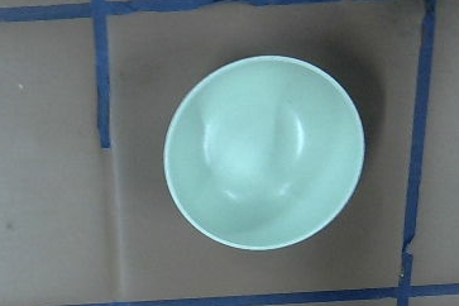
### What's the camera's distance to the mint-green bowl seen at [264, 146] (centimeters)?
About 44.8 centimeters.

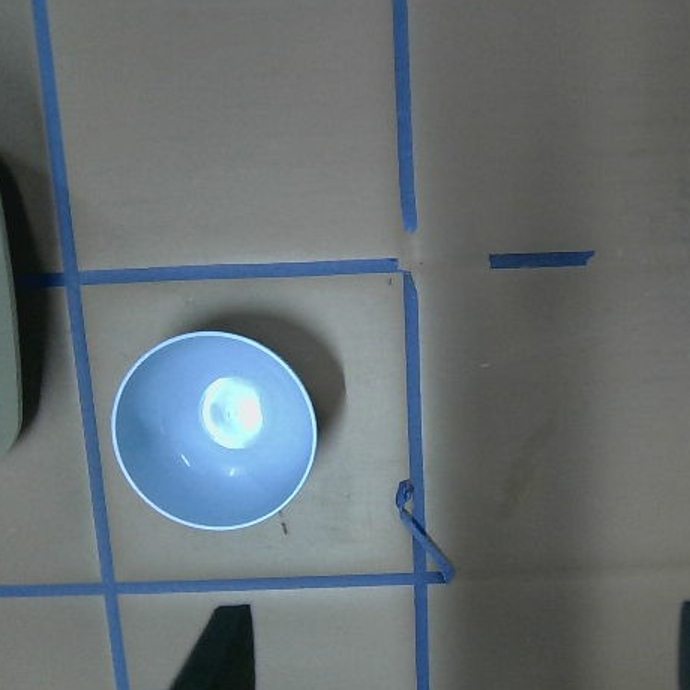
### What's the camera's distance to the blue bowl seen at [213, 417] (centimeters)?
About 51.0 centimeters.

